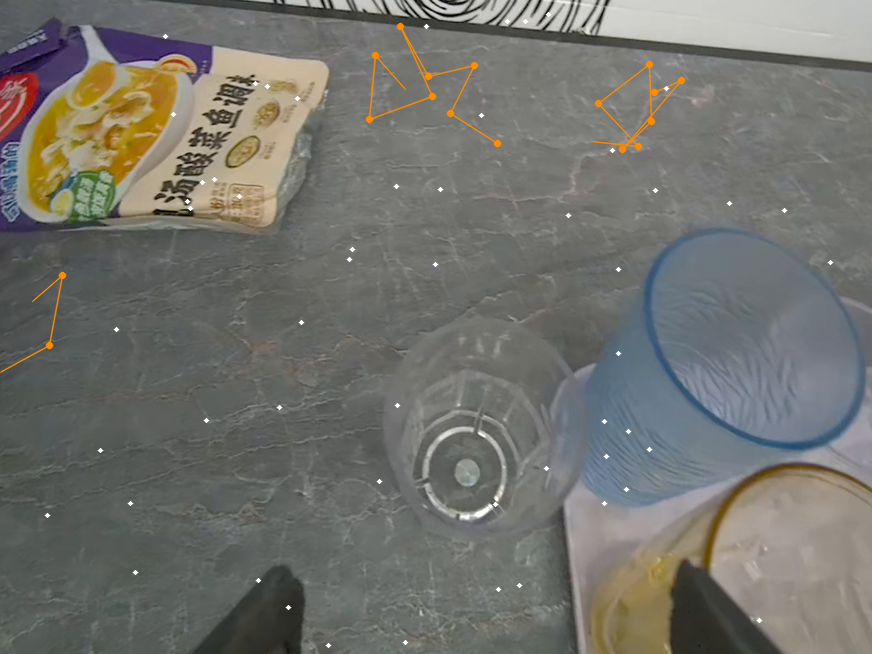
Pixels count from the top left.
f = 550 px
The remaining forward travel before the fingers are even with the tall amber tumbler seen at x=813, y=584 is 1.9 inches.
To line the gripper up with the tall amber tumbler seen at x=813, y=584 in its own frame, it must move 2.7 inches down.
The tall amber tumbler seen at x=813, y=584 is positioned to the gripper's right.
